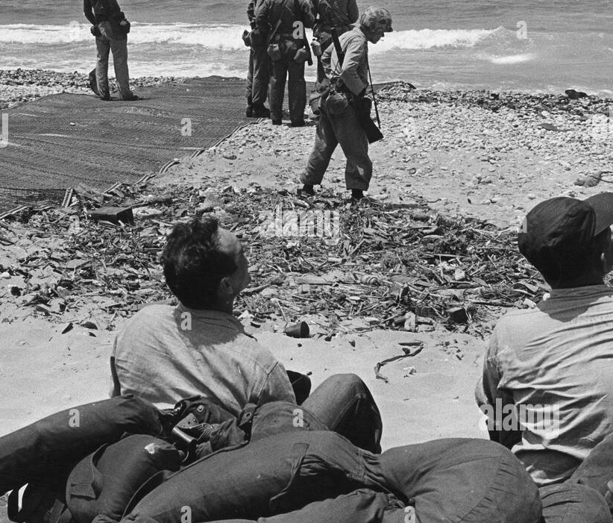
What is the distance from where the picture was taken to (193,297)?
3228 mm

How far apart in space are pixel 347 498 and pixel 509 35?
22.9 meters

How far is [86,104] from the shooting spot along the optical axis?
1102 centimetres

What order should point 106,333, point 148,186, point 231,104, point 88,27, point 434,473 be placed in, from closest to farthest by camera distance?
1. point 434,473
2. point 106,333
3. point 148,186
4. point 231,104
5. point 88,27

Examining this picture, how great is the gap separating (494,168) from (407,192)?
1.06m

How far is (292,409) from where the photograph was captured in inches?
111

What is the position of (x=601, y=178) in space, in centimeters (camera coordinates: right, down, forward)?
(262, -74, 864)

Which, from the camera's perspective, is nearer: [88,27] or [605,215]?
[605,215]

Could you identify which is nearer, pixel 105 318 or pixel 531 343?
pixel 531 343

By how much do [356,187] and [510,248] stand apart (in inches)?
63.0

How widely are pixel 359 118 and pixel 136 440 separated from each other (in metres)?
5.22

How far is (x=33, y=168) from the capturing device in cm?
821

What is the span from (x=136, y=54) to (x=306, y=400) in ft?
63.1

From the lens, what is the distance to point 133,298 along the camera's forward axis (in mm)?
5875

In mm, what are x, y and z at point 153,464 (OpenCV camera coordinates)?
(-435, 578, 2760)

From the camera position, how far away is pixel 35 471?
9.78 feet

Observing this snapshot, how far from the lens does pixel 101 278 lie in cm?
615

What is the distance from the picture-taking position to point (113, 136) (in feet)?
31.7

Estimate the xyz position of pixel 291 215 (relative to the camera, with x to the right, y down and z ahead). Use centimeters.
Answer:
(-12, -36, 752)

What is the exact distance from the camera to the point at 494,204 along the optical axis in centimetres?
803

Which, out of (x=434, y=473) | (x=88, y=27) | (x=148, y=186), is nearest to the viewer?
(x=434, y=473)

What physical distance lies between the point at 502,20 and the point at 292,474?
26.6 metres

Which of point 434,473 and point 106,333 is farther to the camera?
point 106,333
